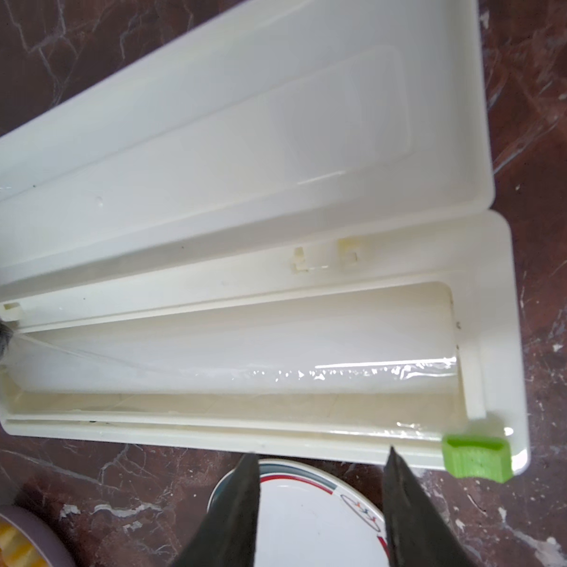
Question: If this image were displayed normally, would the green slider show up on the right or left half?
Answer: right

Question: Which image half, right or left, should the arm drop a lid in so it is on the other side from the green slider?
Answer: left

